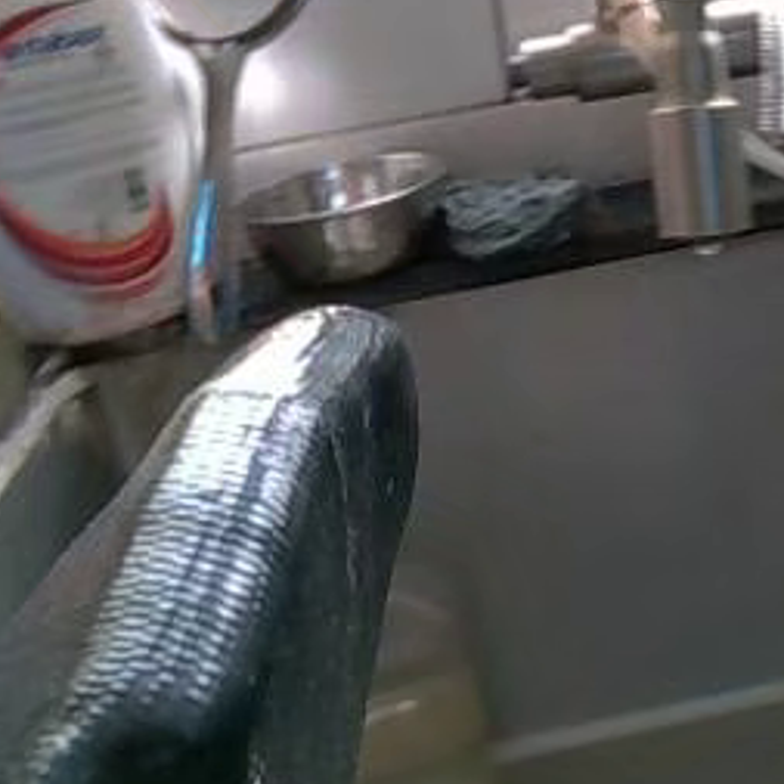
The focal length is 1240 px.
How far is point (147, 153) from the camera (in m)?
0.459
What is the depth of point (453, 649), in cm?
46.6
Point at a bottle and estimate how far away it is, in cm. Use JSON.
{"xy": [57, 94], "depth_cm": 44.4}
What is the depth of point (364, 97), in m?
0.509
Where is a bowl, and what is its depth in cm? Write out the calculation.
Pixel: (339, 224)
Opposite edges: (255, 242), (434, 202)
Size in the image = √((434 - 255)² + (242 - 202)²) = 183 px
Physical size ≈ 7.0 cm
Depth = focal length × physical size / size in the image = 1240 × 7.0 / 183 = 47.4 cm
